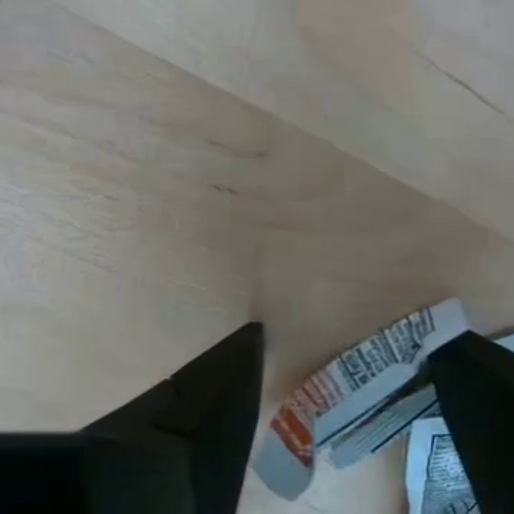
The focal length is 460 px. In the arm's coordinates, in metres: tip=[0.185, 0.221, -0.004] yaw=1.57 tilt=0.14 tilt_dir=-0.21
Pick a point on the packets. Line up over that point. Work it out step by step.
Packets: pixel (377, 377)
Where the gripper would land: (346, 337)
Offset right in the image ~ 0.006 m
Offset up in the image ~ 0.000 m
Image right, in the arm's axes = (cos(yaw), sin(yaw)) = (cos(1.57), sin(1.57)) = (0.001, 1.000)
Image up, in the arm's axes = (-sin(yaw), cos(yaw)) = (-1.000, 0.001)
Move = offset right * image right + offset up * image up = 0.006 * (0.001, 1.000) + 0.000 * (-1.000, 0.001) = (0.000, 0.006) m
Goal = tip + move = (0.185, 0.221) + (0.000, 0.006) = (0.185, 0.227) m
Length of the move = sqrt(0.000**2 + 0.006**2) = 0.006 m
Lined up before the move (within 0.02 m)? 0.006 < 0.02, so yes
